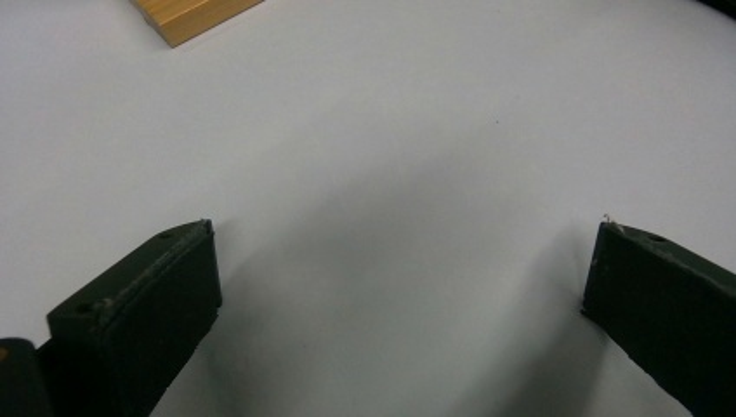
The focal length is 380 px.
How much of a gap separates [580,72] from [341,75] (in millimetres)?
87

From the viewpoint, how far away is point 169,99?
0.132 meters

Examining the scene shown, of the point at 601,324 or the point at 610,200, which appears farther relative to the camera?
the point at 610,200

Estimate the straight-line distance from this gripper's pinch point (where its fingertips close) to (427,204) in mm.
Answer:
12

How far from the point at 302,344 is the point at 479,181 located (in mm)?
71

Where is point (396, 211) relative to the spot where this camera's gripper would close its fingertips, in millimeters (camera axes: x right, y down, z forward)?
(-1, -7, 1)

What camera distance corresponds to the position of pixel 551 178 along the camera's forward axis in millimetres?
119

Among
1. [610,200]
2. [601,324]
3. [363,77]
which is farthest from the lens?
[363,77]

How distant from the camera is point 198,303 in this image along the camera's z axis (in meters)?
0.078

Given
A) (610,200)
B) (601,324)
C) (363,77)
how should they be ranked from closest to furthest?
(601,324) → (610,200) → (363,77)

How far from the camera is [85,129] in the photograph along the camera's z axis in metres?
0.126

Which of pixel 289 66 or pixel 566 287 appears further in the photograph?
pixel 289 66

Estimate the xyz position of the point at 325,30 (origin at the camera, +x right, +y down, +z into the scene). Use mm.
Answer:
(-17, -69, 146)

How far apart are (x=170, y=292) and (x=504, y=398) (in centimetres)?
8.1

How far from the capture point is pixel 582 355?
0.097m

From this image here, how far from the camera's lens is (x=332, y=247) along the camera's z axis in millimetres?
109

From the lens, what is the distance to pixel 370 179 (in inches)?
4.67

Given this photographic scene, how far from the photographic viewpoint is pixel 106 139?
125mm

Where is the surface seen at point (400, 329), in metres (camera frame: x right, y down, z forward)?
(0.008, 0.032, 0.100)

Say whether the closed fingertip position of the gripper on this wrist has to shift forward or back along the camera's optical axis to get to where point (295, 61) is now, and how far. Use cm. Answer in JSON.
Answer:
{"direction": "forward", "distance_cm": 2.5}

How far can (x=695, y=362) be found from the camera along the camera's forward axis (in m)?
0.063

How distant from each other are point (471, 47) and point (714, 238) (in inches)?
3.90

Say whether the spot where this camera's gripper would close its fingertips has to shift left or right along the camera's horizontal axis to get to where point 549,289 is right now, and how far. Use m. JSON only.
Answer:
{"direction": "right", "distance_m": 0.041}

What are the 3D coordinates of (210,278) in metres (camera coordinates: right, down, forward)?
(-0.035, 0.015, 0.083)

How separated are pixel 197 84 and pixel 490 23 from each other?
114 millimetres

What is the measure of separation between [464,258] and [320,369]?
0.049 meters
